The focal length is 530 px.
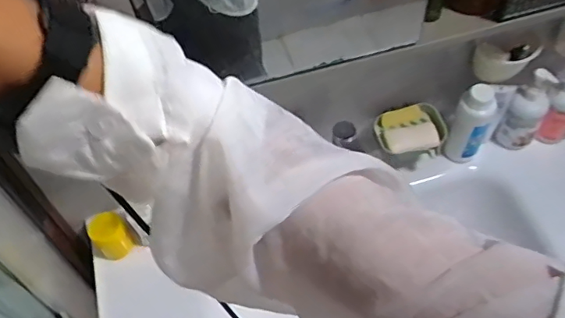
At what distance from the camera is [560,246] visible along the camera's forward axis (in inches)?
43.96

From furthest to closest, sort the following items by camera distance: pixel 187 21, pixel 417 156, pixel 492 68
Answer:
pixel 187 21, pixel 417 156, pixel 492 68

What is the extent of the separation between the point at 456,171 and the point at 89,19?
0.92m

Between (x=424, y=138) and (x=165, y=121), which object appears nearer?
(x=165, y=121)

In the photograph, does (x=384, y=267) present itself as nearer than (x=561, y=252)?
Yes

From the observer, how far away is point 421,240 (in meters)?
0.27

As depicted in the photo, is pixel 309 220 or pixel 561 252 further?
pixel 561 252

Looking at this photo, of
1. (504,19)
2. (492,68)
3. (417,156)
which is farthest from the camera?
(417,156)

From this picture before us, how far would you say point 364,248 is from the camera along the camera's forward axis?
278 mm

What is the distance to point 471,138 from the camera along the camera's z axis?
100.5 centimetres

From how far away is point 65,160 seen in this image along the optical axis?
0.27 meters

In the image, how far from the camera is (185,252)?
323 mm

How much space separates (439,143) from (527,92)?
0.653 ft

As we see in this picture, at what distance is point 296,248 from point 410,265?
6.4cm

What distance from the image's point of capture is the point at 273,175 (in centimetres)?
29.4

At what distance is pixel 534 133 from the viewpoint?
3.320 feet

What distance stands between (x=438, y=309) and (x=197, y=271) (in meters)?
0.15

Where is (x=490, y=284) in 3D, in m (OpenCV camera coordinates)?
(0.099, 0.059, 0.249)

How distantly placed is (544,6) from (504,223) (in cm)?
51.7

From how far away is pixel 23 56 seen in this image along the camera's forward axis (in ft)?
0.74

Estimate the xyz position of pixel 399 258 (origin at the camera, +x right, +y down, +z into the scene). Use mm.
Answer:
(61, 51, 272)

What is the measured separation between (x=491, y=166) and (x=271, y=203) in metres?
0.88

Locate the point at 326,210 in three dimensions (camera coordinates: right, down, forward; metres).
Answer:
(0.024, 0.028, 0.285)
